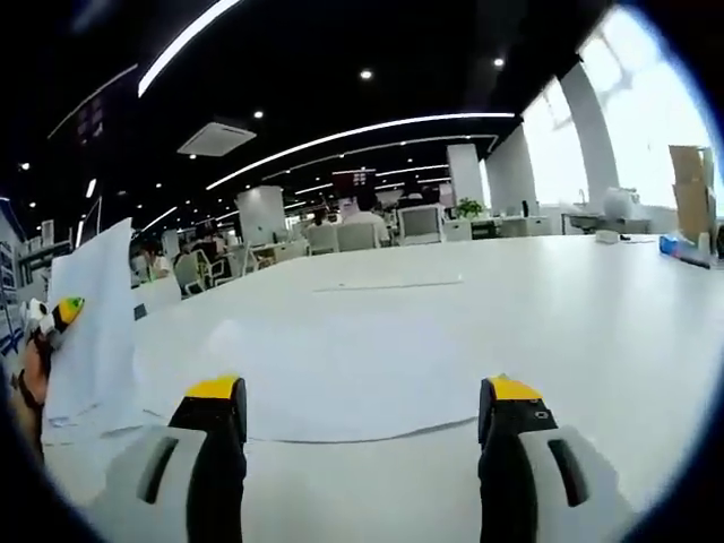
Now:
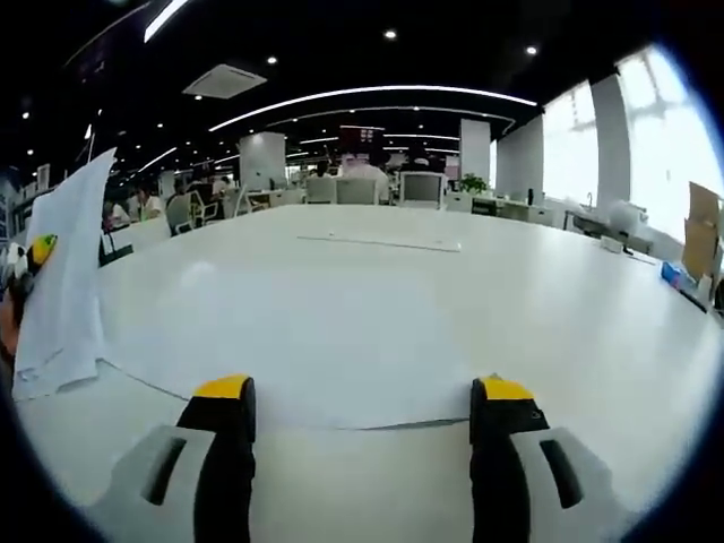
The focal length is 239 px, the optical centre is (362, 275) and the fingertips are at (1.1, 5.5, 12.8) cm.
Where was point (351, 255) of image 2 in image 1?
[361, 301]
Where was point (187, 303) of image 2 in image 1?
[212, 359]
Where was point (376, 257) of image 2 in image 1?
[384, 299]
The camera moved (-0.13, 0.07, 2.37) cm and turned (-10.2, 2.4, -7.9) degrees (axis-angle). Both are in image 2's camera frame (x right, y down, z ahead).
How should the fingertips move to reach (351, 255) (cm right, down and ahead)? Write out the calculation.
Match in image 1: (361, 301)
Lens distortion: small
With the camera's turn undone = (361, 301) rotated by (10.2, -2.4, 7.9) degrees = (350, 257)
Parallax in y = 257 - 255 = 2 px, too small to triangulate
Estimated depth ≈ 34.6 cm
Right of the camera = (x - centre x) · depth / focal length = (351 - 362) · 34.6 / 239 = -1.6 cm
Down from the camera = (y - centre y) · depth / focal length = (255 - 275) · 34.6 / 239 = -2.9 cm
Offset = (right, down, depth) - fingertips = (-1.6, -2.9, 34.6) - (1.1, 5.5, 12.8) = (-2.7, -8.4, 21.8) cm
Is that point where the fingertips would close? no
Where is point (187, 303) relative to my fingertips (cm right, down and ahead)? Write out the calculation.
Match in image 1: (212, 359)
Lens distortion: too large to triangulate
Estimated depth ≈ 20.1 cm
Right of the camera ≈ -18.4 cm
Down from the camera ≈ 3.0 cm
Offset = (right, down, depth) - fingertips = (-18.4, 3.0, 20.1) - (1.1, 5.5, 12.8) = (-19.5, -2.5, 7.3) cm
Is that point where the fingertips would close? no
